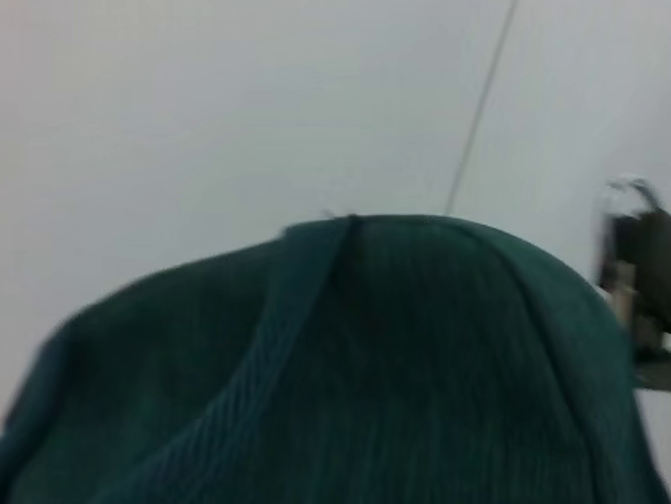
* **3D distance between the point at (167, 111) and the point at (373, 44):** 0.162 metres
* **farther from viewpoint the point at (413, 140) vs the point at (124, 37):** the point at (413, 140)
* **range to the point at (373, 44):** 0.604 metres
